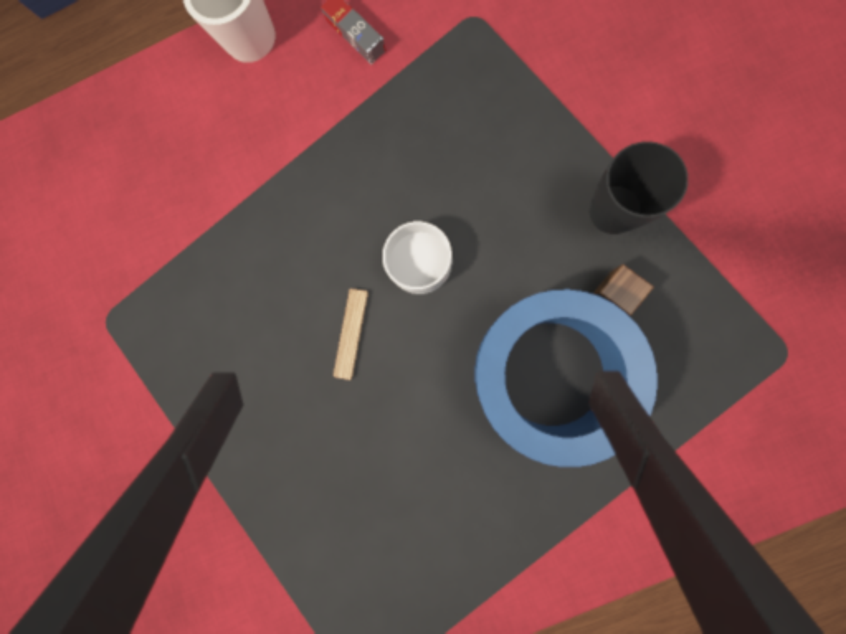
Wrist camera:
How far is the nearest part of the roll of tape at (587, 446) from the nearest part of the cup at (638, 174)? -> 5.2 cm.
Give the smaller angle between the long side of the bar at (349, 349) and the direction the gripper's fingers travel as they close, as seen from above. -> 80°.
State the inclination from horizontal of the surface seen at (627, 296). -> 0°.
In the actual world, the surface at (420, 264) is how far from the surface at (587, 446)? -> 17.2 cm.
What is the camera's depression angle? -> 83°.
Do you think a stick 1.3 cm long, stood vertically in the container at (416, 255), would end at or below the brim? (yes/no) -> Yes.
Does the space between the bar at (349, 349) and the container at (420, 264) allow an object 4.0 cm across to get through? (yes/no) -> No.
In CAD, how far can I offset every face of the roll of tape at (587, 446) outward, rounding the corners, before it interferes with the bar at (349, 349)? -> 9.1 cm.
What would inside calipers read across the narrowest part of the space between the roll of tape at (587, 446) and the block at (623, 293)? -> 0.7 cm.
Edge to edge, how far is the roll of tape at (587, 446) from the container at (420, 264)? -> 4.9 cm.
